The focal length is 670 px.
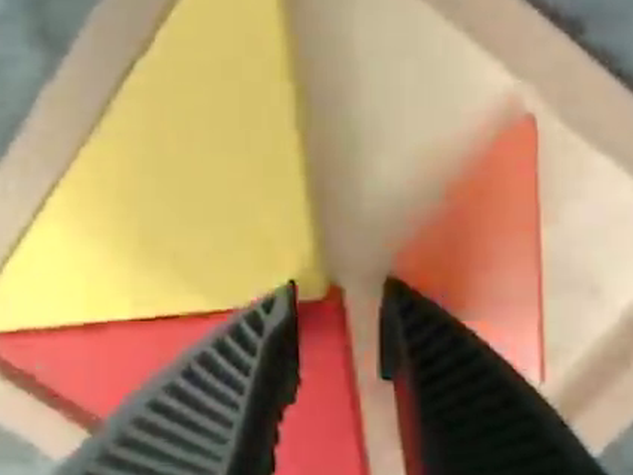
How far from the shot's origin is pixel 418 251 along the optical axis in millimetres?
123

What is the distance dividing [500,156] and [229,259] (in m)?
0.051

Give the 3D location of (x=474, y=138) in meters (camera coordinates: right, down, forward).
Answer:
(0.027, -0.017, 0.114)

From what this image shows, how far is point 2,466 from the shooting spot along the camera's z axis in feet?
0.499

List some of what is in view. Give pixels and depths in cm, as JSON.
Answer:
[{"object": "large red triangle", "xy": [87, 360], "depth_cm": 13.4}, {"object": "large yellow triangle", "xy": [191, 153], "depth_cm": 11.4}]

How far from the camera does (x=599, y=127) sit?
4.25 inches

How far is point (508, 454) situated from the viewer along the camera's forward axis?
0.281ft

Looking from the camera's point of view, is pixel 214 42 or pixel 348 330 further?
pixel 348 330

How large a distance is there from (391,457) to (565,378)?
3.9 cm

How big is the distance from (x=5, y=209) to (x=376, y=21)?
72mm

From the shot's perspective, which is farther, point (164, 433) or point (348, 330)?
point (348, 330)

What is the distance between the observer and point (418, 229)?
12.2 cm

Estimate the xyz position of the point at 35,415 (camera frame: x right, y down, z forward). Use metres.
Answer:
(-0.055, 0.035, 0.137)

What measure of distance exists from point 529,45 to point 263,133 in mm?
45

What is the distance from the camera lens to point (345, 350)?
12.7cm

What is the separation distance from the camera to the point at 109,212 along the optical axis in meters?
0.120

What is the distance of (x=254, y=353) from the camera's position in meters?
0.109
